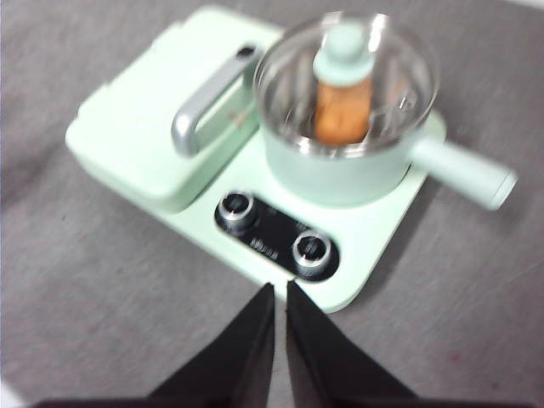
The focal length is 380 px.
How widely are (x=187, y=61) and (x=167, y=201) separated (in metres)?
0.19

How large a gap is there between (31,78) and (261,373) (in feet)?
2.27

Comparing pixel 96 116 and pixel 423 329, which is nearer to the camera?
pixel 423 329

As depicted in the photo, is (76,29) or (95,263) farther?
(76,29)

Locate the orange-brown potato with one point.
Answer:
[342, 112]

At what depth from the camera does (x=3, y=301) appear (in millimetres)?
419

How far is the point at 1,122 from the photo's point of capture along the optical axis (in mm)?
566

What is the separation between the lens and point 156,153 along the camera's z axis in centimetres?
38.9

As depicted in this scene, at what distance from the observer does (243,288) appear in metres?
0.40

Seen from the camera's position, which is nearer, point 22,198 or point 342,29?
point 342,29

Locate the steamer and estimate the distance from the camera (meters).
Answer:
(341, 171), 0.320 meters

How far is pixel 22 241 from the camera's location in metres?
0.46

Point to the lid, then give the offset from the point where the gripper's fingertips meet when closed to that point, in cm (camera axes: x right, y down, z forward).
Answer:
(346, 76), offset (5.3, -13.1, 18.7)

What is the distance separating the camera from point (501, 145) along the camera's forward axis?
18.26 inches

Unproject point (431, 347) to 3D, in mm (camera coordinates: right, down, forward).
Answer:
(141, 134, 356)

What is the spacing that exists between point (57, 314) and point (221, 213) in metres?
0.21

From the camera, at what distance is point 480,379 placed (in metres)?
0.34

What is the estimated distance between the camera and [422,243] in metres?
0.41

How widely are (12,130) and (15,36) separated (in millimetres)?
240

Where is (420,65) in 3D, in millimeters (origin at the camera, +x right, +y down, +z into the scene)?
(122, -118, 333)
